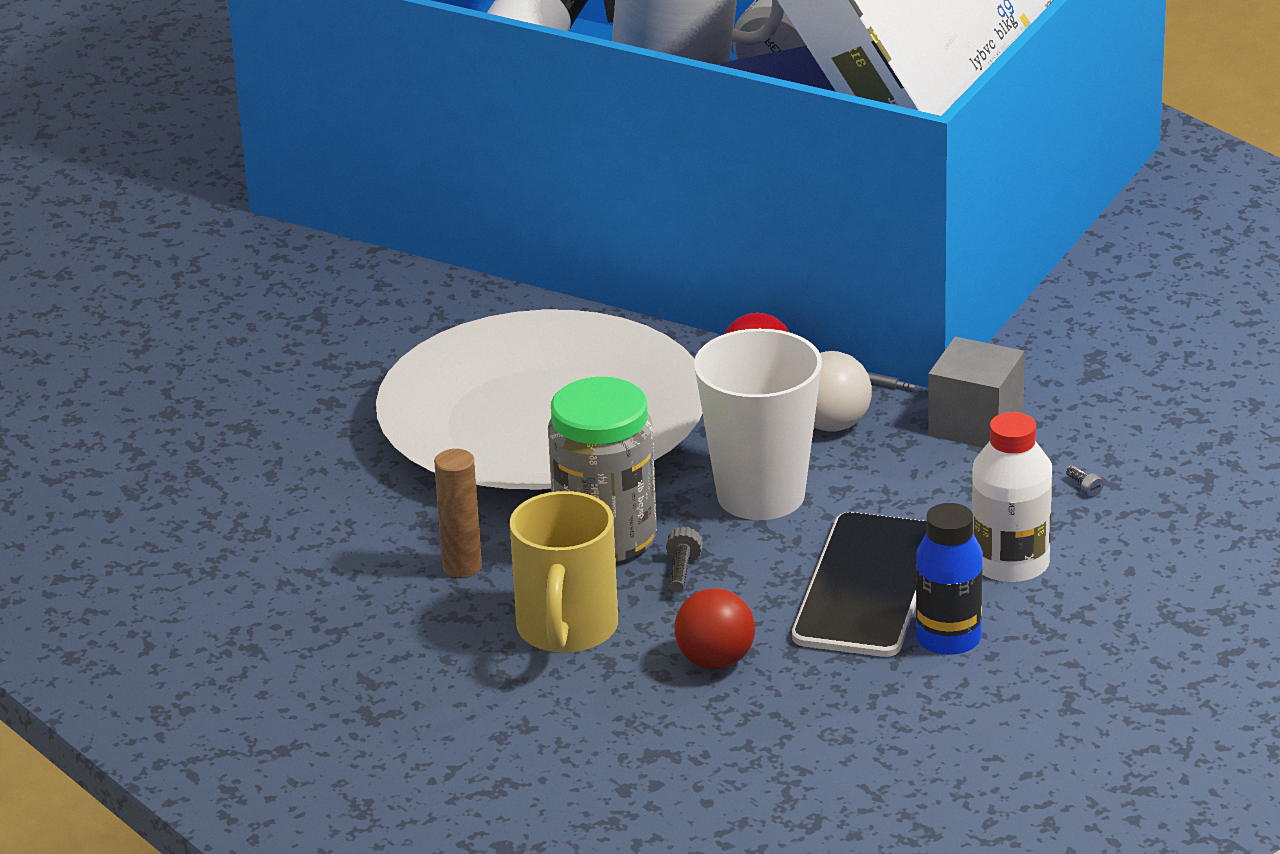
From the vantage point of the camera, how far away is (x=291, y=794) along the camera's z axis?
2.445 metres

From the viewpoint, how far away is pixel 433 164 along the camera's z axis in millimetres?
2938

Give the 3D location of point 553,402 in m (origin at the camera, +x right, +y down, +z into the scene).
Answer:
(-0.058, -0.016, 2.605)

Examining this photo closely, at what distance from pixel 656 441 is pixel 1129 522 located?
33.6cm

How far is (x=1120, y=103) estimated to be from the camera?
2989 mm

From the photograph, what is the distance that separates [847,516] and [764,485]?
0.061 metres

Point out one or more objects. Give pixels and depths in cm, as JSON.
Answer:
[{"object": "bottle", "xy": [949, 582], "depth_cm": 251.1}, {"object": "cube", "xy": [973, 390], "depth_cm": 272.2}]

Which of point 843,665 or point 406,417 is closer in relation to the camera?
point 843,665

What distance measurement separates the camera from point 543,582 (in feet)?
8.307

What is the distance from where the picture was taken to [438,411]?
2.796 meters

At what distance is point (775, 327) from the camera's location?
110.09 inches

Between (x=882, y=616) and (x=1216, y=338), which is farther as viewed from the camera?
(x=1216, y=338)

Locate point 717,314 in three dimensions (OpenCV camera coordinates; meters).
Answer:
(0.057, -0.083, 2.875)

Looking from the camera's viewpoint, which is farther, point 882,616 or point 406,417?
point 406,417

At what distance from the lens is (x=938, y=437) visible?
2756 millimetres

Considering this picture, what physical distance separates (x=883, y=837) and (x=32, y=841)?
1.219 meters

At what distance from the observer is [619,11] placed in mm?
2908

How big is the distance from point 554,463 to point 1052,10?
0.525 metres
